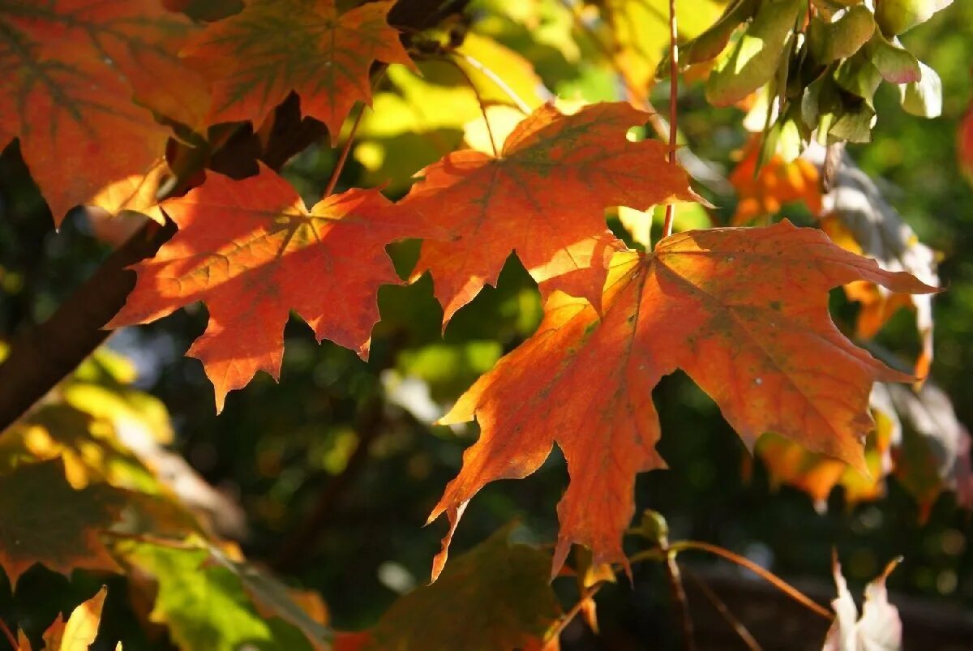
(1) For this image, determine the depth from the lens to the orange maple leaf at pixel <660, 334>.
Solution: 430 millimetres
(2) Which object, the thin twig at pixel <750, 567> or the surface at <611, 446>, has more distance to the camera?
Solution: the thin twig at pixel <750, 567>
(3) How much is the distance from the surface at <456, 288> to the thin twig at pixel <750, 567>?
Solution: 138 millimetres
